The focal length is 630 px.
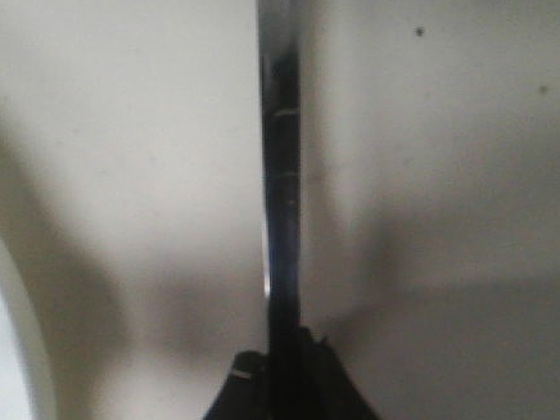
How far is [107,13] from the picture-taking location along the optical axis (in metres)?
0.13

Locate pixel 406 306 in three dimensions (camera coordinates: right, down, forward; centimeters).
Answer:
(2.5, 1.9, 12.6)

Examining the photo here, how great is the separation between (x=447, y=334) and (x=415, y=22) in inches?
2.37

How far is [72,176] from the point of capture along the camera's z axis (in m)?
0.13

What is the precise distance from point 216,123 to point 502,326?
69mm

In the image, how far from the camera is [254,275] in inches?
5.13

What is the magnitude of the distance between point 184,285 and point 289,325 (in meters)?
0.02

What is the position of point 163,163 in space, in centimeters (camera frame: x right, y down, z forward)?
(-2.4, -0.9, 12.9)

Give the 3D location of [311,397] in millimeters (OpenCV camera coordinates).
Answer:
(5, 28, 94)

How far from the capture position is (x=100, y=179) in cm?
13.2

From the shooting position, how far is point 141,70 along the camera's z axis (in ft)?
0.42

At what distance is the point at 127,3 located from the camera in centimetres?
12.5

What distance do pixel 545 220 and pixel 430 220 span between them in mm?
21

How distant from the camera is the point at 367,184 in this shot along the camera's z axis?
12.3 cm

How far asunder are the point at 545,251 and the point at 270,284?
53mm

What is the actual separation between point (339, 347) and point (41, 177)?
7.2 cm

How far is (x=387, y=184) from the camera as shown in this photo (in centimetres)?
12.3

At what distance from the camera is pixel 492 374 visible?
0.411ft
